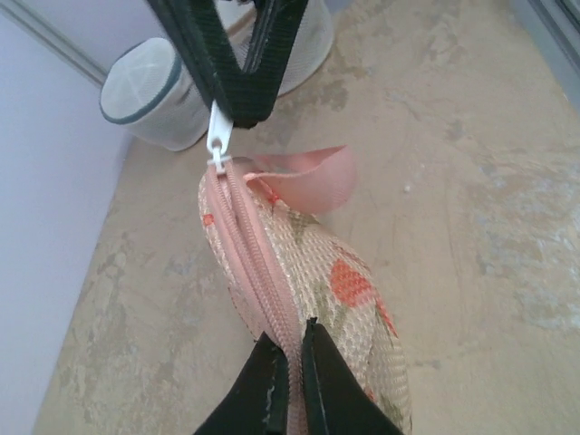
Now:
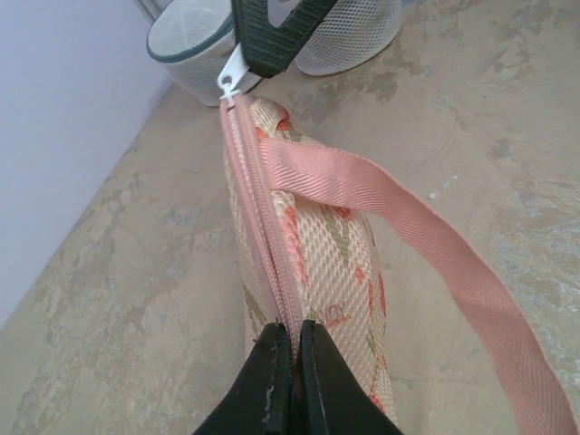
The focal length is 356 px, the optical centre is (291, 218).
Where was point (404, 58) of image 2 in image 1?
[346, 64]
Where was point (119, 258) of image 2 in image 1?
[133, 321]
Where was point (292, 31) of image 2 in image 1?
moved
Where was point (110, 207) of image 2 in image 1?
[108, 274]
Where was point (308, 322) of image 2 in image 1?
on the gripper
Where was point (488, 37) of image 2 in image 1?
[416, 28]
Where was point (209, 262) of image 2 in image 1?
[222, 302]
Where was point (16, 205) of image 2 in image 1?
[17, 298]
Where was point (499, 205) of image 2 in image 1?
[468, 182]
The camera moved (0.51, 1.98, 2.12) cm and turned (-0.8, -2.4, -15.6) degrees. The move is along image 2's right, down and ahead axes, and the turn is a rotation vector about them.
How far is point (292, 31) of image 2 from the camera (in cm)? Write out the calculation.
Same point in image 1: it moved, so can't triangulate
Estimated depth ≈ 12.5 cm
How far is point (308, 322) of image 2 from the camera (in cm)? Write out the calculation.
Same point in image 1: it moves with the camera, so can't triangulate
Estimated depth ≈ 9.1 cm
